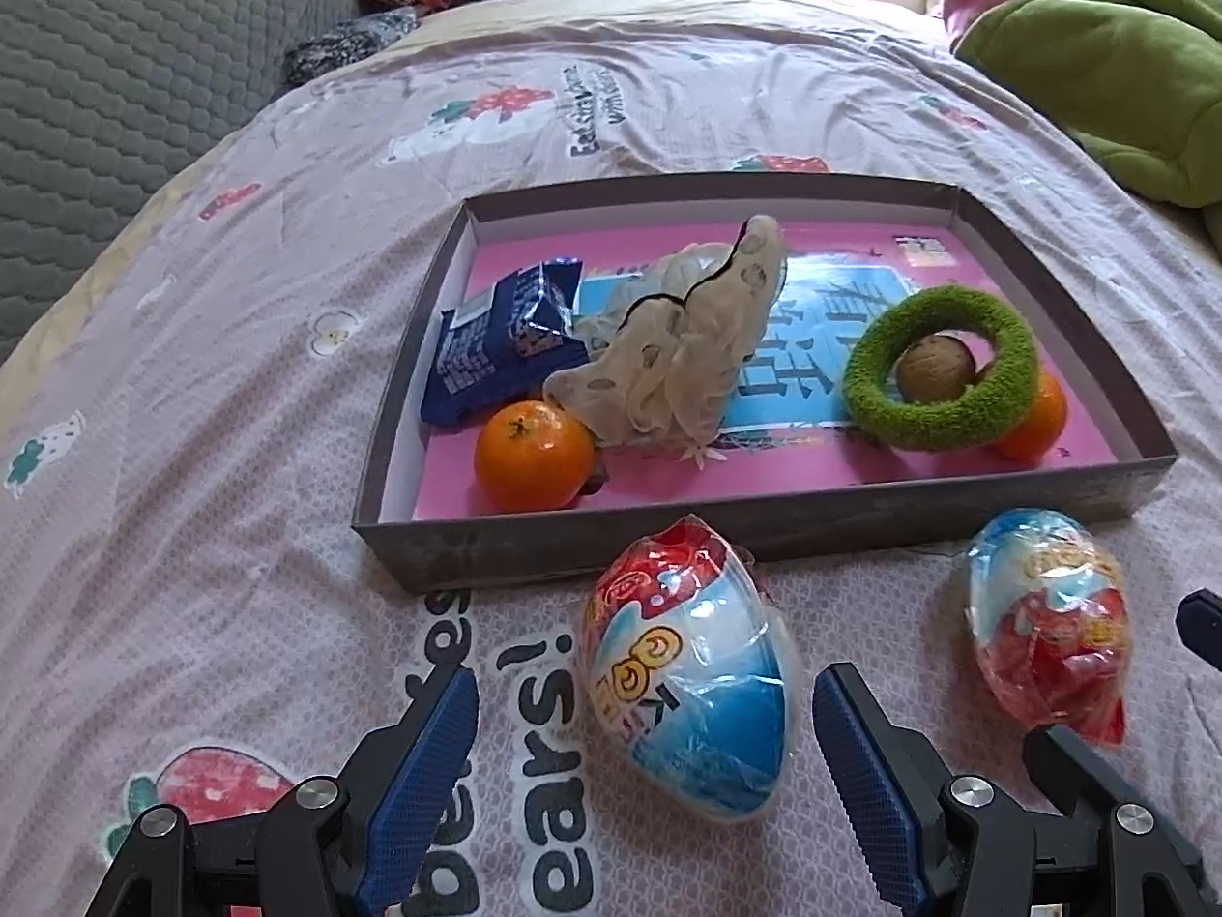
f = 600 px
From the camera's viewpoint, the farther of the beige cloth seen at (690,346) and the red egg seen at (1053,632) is the beige cloth.
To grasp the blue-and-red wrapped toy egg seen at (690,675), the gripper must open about 0.044 m.
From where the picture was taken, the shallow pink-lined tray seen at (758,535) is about 0.175 m away.
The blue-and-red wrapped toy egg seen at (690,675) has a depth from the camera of 0.114 m.
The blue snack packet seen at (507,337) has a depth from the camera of 0.204 m.
